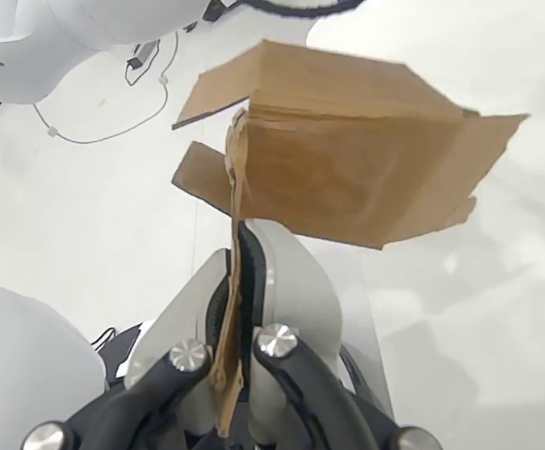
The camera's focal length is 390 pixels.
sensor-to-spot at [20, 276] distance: 2.25 m
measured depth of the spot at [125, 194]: 2.12 m
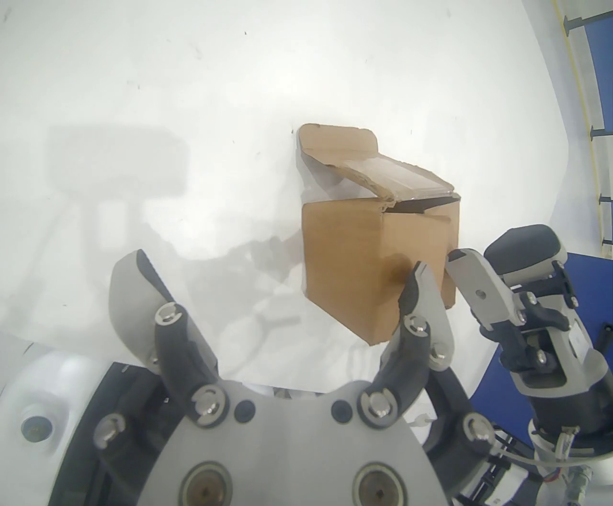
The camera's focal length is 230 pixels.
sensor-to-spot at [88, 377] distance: 0.14 m
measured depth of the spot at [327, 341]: 0.22 m
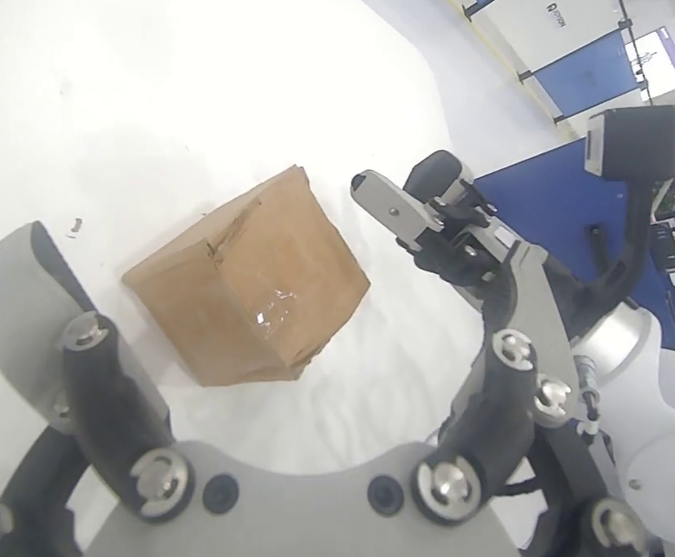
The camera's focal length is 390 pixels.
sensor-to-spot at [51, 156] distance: 0.19 m
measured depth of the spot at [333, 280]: 0.21 m
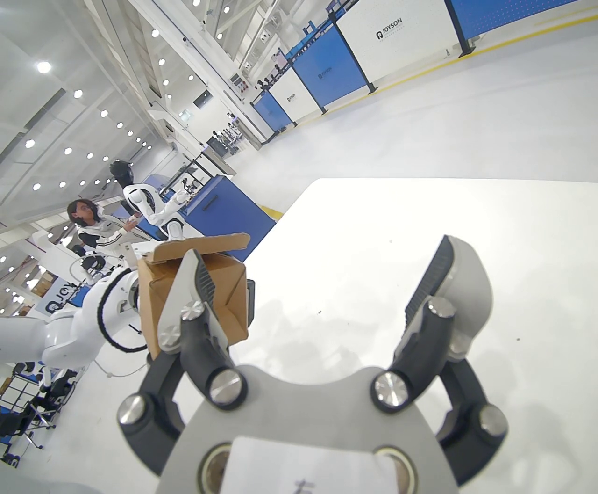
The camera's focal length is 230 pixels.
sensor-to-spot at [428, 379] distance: 0.06 m
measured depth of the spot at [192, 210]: 1.57 m
